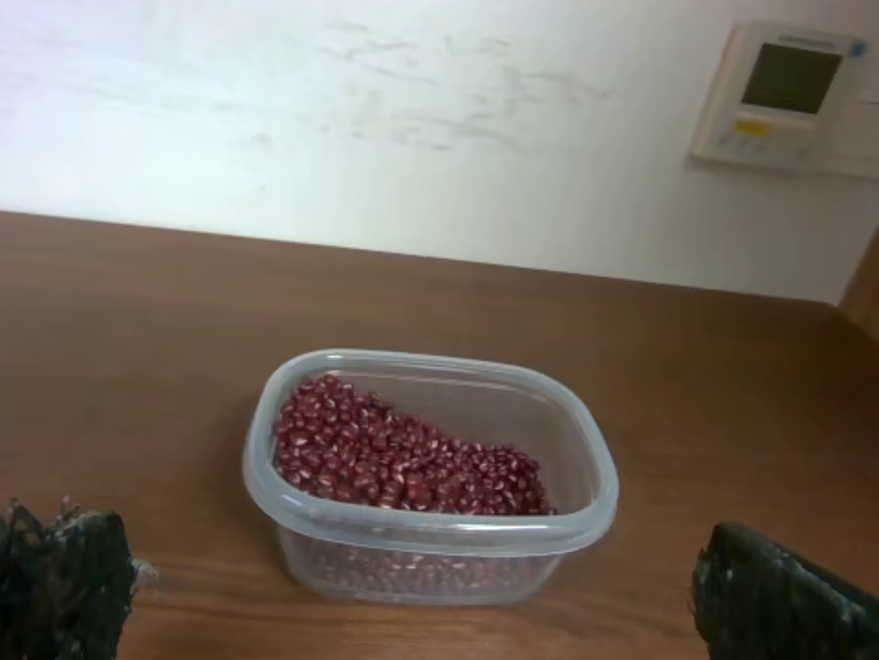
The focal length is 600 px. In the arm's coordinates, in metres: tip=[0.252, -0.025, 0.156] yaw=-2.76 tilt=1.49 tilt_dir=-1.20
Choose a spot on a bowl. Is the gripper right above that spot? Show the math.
Bowl: pixel (367, 552)
Where the gripper would land: below the image
Error right in the image: about -0.007 m
Error up in the image: about 0.102 m
Image right, in the arm's axes = (cos(yaw), sin(yaw)) = (cos(-2.76), sin(-2.76)) = (-0.928, -0.372)
Image up, in the arm's axes = (-sin(yaw), cos(yaw)) = (0.372, -0.928)
Move = error right * image right + error up * image up = -0.007 * (-0.928, -0.372) + 0.102 * (0.372, -0.928) = (0.044, -0.092) m
Goal = tip + move = (0.252, -0.025) + (0.044, -0.092) = (0.296, -0.117) m
Distance to move = sqrt(0.044^2 + (-0.092)^2) = 0.102 m
Lined up (within 0.02 m)? 0.102 >= 0.02, so no
